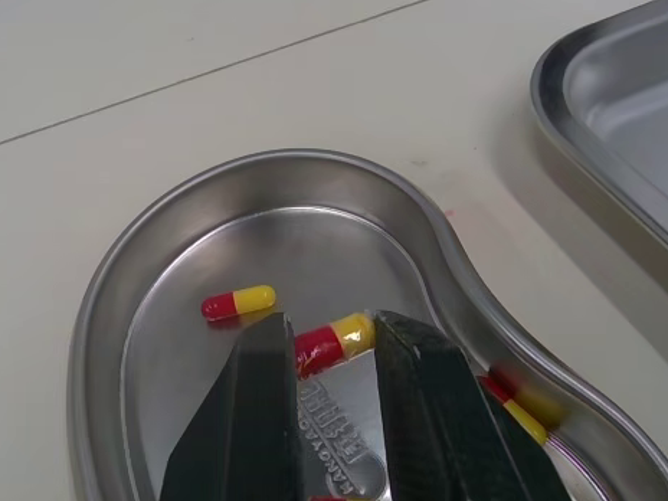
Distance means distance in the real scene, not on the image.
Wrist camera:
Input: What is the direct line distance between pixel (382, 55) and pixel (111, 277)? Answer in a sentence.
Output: The estimated distance from pixel (111, 277) to pixel (382, 55) is 16.0 cm.
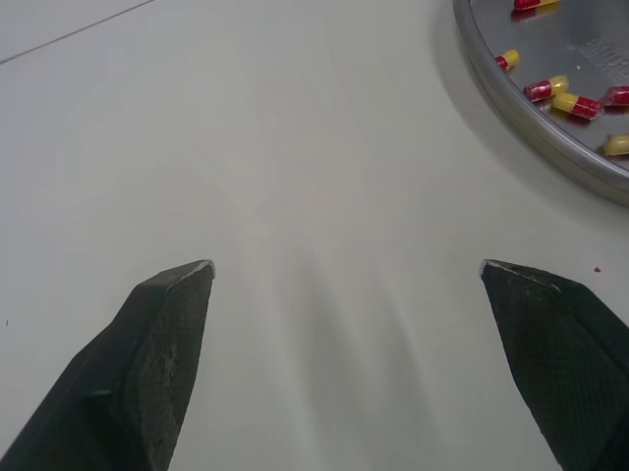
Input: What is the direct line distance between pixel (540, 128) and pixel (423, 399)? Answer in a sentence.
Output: The estimated distance from pixel (423, 399) to pixel (540, 128) is 11.6 cm.
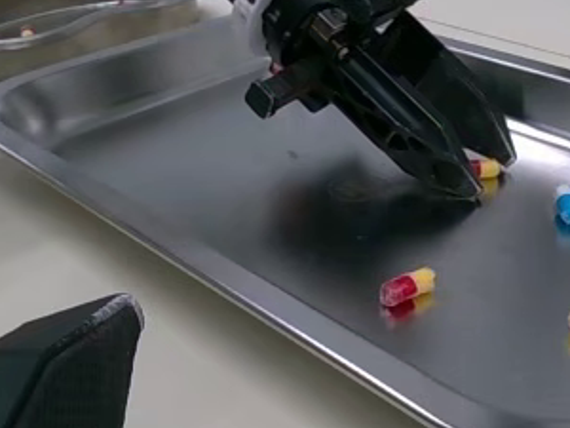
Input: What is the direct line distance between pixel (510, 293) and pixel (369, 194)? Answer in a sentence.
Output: The estimated distance from pixel (369, 194) to pixel (510, 293) is 7.7 cm.
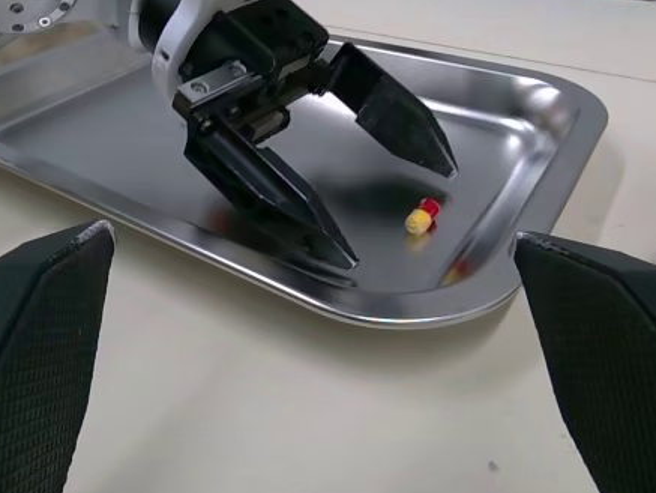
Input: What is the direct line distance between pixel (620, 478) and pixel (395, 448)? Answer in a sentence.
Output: The estimated distance from pixel (395, 448) to pixel (620, 478) is 8.4 cm.
